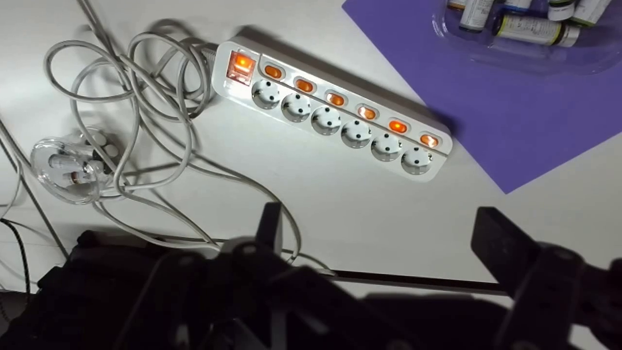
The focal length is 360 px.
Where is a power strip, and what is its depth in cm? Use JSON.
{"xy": [260, 78], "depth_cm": 44.7}
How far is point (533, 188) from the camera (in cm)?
48.0
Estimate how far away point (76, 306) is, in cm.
60.7
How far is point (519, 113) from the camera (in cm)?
43.3
